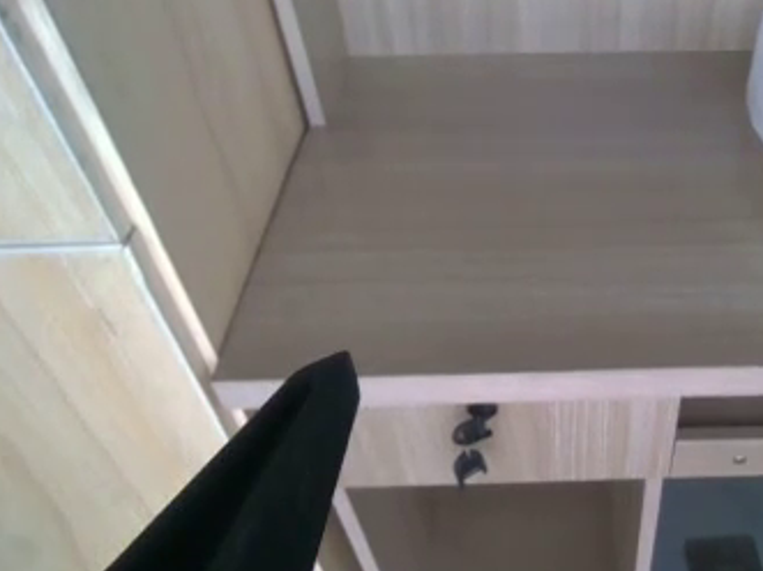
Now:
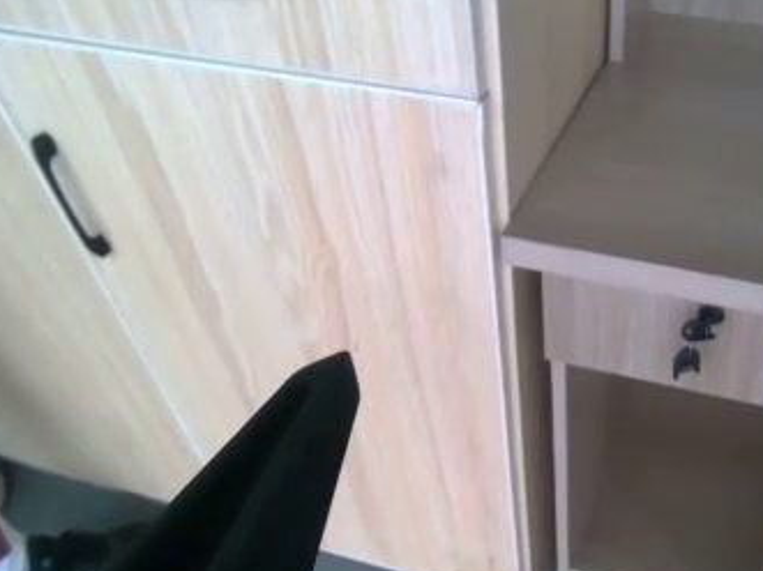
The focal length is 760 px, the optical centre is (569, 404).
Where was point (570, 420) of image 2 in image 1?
[369, 532]
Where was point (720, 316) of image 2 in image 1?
[491, 411]
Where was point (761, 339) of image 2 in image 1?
[544, 422]
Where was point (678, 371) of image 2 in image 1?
[463, 475]
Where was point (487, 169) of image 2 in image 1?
[165, 313]
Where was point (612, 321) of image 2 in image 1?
[375, 437]
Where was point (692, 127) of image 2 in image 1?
[417, 191]
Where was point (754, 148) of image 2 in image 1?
[490, 203]
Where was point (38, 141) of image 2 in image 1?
out of view
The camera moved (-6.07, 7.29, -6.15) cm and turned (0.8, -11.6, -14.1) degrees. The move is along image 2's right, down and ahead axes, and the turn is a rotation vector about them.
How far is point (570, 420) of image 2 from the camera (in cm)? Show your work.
Match in image 1: (369, 532)
Lens distortion: small
With the camera's turn undone = (369, 532) rotated by (-0.8, 11.6, 14.1) degrees = (500, 506)
Shift in y = 506 - 420 = 86 px
Pixels from centre = 506 - 404 = 102 px
Depth = (focal length * move down - pixels from centre * move ahead) / shift = (760 * 7.29 - 102 * (-6.15)) / 86 = (5540.4 - (-627.3)) / 86 = 6167.7 / 86 = 71.7 cm
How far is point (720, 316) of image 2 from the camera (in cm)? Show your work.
Match in image 1: (491, 411)
Lens distortion: small
With the camera's turn undone = (491, 411) rotated by (-0.8, 11.6, 14.1) degrees = (643, 421)
Shift in y = 421 - 316 = 105 px
Pixels from centre = 421 - 404 = 17 px
Depth = (focal length * move down - pixels from centre * move ahead) / shift = (760 * 7.29 - 17 * (-6.15)) / 105 = (5540.4 - (-104.55)) / 105 = 5644.95 / 105 = 53.8 cm
